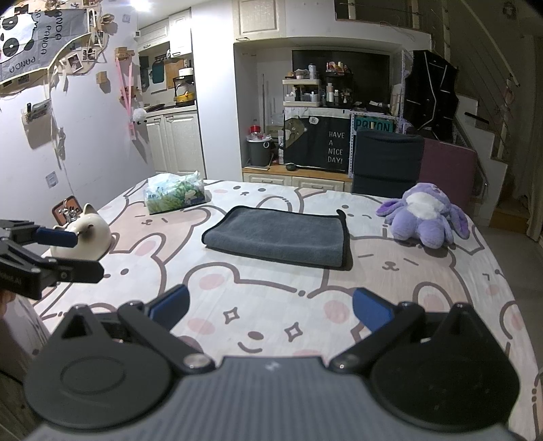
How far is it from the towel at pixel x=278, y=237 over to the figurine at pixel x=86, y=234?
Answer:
Approximately 45.2 cm
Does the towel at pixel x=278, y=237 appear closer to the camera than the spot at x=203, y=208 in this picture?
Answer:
Yes
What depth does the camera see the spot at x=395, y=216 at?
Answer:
Approximately 54.6 cm
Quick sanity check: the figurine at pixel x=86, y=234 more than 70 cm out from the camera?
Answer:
No
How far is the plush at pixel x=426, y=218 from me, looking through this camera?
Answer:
Approximately 49.3 cm
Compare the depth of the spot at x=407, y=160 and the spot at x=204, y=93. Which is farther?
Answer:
The spot at x=204, y=93
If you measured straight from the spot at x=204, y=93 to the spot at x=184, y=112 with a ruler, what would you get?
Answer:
Approximately 33.9 cm
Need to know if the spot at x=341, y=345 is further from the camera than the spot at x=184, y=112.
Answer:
No
